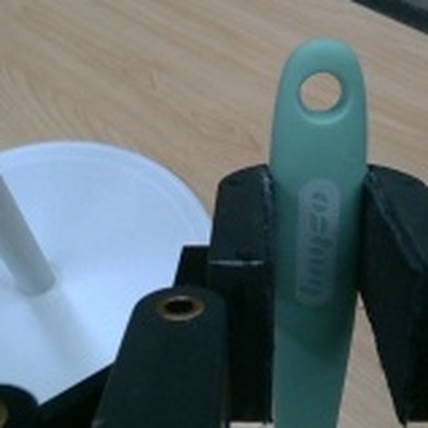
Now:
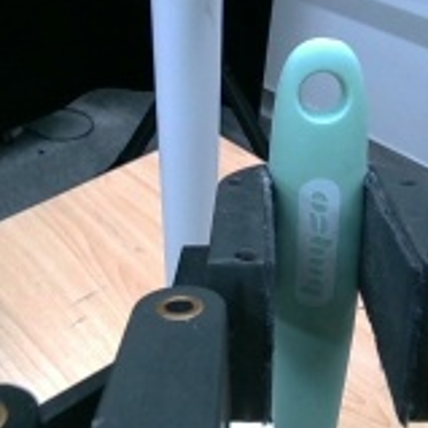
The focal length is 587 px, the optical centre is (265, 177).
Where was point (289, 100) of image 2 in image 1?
moved
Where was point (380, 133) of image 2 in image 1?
out of view
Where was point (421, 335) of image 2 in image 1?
on the gripper
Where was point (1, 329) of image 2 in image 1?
out of view
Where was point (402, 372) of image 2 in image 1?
on the gripper
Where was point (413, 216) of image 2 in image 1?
on the gripper
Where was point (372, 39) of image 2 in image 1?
out of view
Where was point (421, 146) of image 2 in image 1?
out of view
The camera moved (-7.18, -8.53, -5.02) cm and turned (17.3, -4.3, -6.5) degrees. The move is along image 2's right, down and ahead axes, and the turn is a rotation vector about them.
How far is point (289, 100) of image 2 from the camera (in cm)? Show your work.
In image 1: it moved, so can't triangulate
Estimated depth ≈ 9.6 cm
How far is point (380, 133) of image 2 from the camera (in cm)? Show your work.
In image 1: out of view, so can't triangulate
Estimated depth ≈ 173.3 cm
